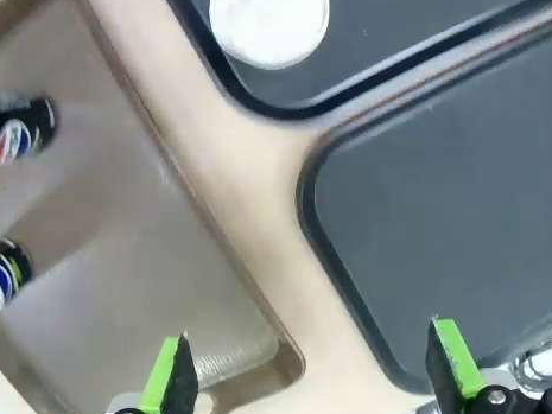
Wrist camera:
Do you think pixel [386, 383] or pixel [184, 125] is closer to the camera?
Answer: pixel [184, 125]
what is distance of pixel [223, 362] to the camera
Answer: roughly 36 cm
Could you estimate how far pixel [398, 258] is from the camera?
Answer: roughly 33 cm
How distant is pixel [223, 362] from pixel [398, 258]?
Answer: roughly 17 cm
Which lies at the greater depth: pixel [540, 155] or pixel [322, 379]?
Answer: pixel [322, 379]
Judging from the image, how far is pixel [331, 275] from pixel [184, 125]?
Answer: roughly 16 cm
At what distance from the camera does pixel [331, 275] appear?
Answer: roughly 33 cm
